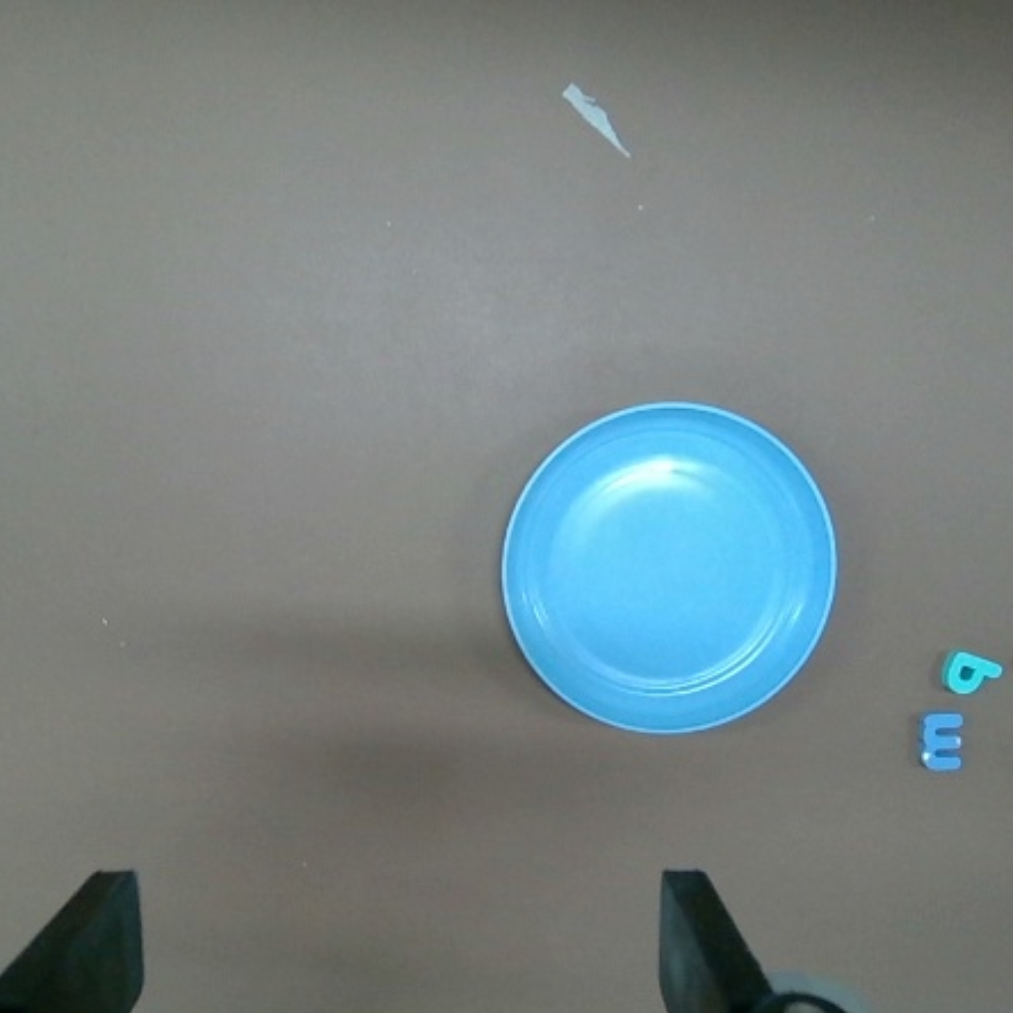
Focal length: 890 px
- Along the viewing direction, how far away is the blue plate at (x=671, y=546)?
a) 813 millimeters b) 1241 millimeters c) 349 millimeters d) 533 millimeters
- d
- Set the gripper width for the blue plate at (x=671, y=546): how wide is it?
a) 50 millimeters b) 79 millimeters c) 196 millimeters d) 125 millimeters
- c
